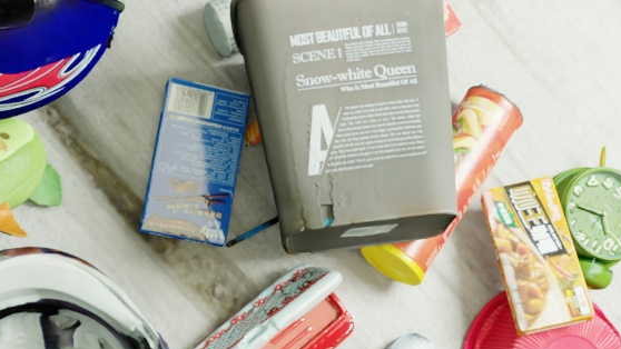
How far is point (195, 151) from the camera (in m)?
0.999
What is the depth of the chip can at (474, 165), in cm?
105.2
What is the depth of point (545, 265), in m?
1.018
